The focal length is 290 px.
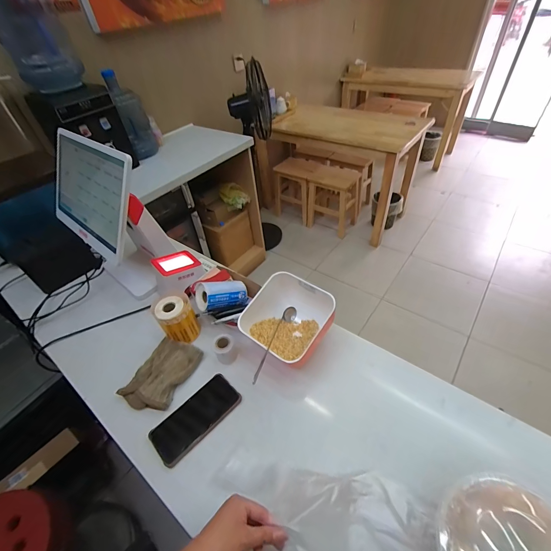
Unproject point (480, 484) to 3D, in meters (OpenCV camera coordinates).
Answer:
(0.263, 0.268, 0.374)

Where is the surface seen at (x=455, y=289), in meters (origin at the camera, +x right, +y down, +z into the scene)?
(1.216, 0.096, 1.972)

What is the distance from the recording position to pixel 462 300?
1.910 m

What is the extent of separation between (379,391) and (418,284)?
166.4 centimetres

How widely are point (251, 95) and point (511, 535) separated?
1.951 m

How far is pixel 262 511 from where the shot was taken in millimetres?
400

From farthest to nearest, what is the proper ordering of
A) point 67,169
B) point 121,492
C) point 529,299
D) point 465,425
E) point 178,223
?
point 529,299 > point 178,223 > point 121,492 > point 67,169 > point 465,425

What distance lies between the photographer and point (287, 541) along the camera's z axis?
1.290 ft

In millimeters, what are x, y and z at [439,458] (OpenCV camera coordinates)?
(278, 308, 493)

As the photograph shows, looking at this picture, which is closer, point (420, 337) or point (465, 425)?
point (465, 425)

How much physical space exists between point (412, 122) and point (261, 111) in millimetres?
1062

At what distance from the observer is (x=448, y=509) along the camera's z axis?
0.362m

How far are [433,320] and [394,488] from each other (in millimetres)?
1560

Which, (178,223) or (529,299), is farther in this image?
(529,299)

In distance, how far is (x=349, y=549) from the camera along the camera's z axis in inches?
15.69

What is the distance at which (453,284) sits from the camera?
6.613ft

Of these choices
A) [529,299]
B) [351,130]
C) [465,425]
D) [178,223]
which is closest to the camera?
[465,425]

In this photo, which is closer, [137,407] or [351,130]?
[137,407]

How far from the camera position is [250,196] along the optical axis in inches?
77.16

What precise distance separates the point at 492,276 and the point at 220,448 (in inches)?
89.03

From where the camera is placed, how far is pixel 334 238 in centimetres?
242.4

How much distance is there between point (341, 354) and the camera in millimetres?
597

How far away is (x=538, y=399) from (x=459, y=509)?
1.583m
